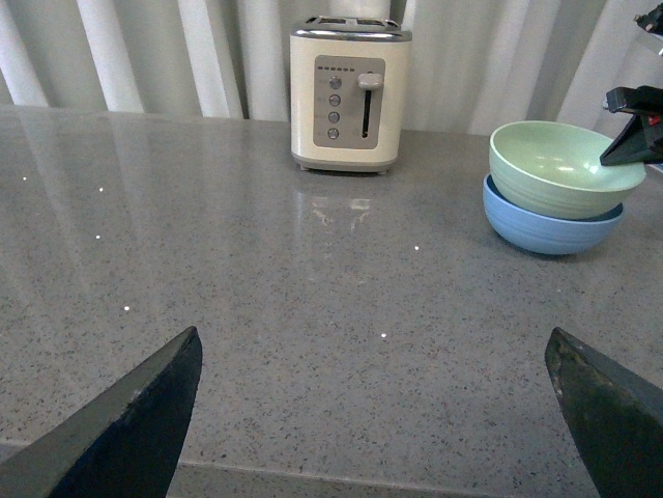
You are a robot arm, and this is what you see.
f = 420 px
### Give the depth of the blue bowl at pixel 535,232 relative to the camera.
385 mm

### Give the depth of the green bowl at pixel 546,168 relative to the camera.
459 mm

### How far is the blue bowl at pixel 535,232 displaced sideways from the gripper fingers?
182 mm to the right

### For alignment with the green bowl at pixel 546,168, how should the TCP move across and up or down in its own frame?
233 mm to the right; 76 mm down

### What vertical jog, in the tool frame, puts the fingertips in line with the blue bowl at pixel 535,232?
105 mm down

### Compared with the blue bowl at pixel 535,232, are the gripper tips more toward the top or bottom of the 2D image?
bottom

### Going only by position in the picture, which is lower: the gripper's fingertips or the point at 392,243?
the gripper's fingertips

